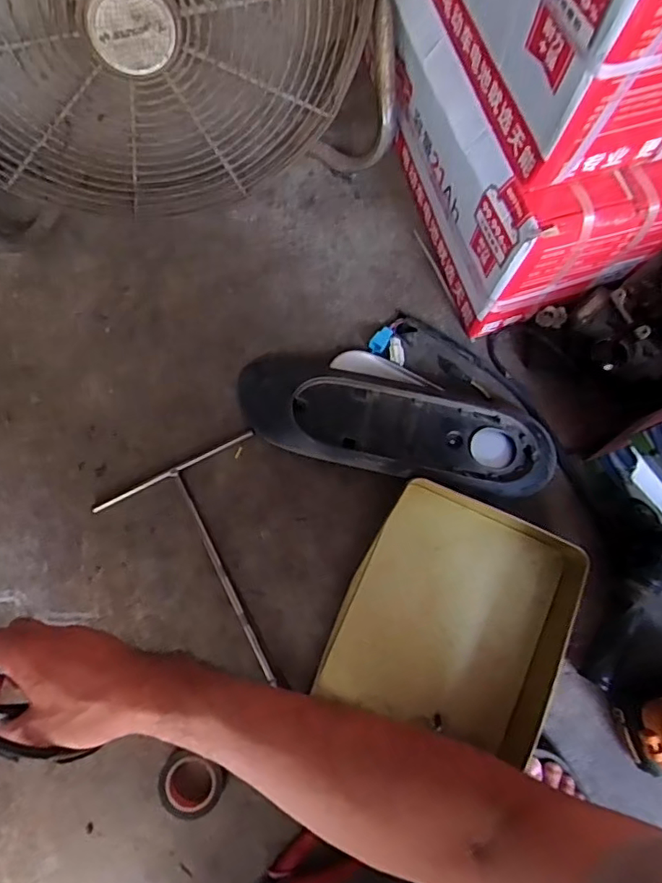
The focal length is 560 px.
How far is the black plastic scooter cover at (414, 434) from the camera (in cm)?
64.8
